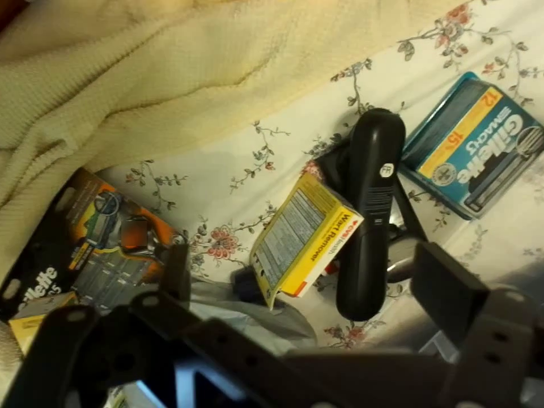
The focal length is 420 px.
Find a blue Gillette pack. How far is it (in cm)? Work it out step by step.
Pixel: (481, 148)
Edges: (432, 113), (512, 183)
Apparent size = √((512 − 432)² + (183 − 113)²) = 106 px
Actual size ≈ 9.0 cm
Depth = focal length × actual size / apparent size = 420 × 9.0 / 106 = 35.7 cm
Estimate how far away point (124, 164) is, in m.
0.408
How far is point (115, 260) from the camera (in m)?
0.422
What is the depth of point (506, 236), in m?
0.411
